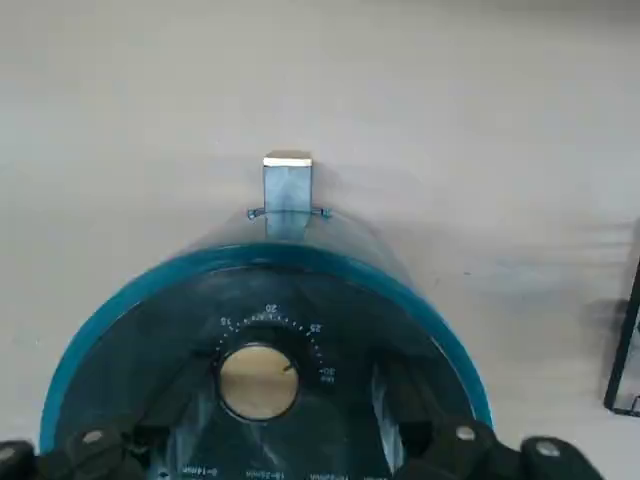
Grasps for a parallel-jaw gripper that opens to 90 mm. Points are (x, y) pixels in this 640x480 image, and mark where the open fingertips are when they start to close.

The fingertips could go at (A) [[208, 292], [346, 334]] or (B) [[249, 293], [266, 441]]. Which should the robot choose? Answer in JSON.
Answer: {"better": "B", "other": "slips"}

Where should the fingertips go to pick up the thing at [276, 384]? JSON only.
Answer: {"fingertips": [[193, 345], [327, 387]]}

